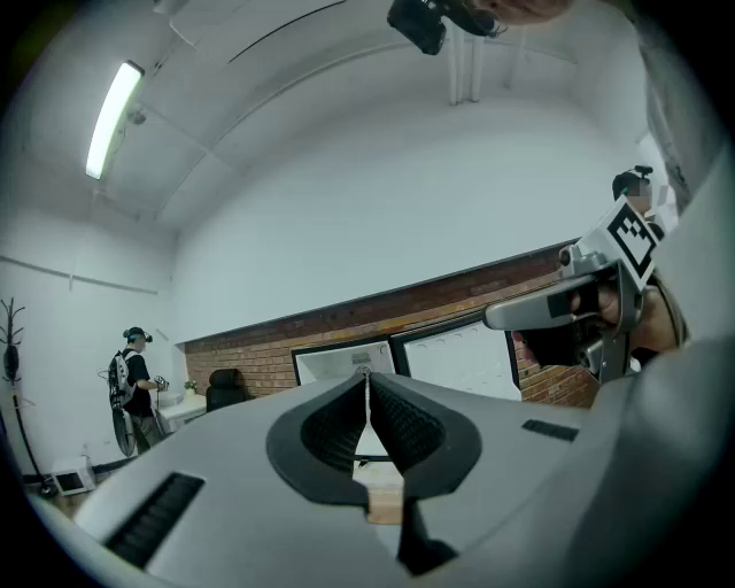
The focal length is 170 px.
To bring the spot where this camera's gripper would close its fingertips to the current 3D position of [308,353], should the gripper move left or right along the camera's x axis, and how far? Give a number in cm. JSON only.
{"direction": "left", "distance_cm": 23.0}

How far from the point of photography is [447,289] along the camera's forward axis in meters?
0.89

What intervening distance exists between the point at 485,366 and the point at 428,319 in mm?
463

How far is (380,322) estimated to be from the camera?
3.163ft

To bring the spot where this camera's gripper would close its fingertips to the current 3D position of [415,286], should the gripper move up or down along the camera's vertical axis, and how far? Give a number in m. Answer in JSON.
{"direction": "up", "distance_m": 0.081}

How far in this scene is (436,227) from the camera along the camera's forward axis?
2.733 ft

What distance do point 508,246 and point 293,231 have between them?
1266 mm

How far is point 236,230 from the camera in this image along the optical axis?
49.64 inches

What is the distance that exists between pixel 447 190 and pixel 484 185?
0.23m

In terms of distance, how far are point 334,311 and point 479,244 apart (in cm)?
88.8

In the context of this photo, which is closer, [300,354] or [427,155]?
[300,354]

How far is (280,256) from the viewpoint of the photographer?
1067 mm

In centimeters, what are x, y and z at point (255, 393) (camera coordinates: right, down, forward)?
(-91.1, 82.8, 114.2)

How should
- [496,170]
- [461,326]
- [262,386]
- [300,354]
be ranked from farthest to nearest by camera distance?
[262,386] → [496,170] → [300,354] → [461,326]

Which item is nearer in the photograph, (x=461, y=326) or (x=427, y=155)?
(x=461, y=326)

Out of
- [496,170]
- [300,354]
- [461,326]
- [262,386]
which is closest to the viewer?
[461,326]

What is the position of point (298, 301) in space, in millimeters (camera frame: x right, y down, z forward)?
(-414, 59, 981)

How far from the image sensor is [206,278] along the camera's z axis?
4.304 ft

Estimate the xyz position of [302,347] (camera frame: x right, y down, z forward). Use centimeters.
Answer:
(-43.2, 37.1, 107.7)

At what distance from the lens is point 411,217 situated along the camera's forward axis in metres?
0.88

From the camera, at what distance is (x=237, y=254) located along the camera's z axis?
3.962ft

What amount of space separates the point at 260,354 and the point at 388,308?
3.430 feet

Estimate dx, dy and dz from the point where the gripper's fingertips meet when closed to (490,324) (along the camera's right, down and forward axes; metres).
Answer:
(0.107, -0.022, 0.031)

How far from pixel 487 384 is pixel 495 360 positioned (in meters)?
0.08

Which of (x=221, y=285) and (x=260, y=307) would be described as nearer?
(x=260, y=307)

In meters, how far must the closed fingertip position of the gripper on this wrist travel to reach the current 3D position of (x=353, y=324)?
0.91

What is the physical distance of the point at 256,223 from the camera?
1190 millimetres
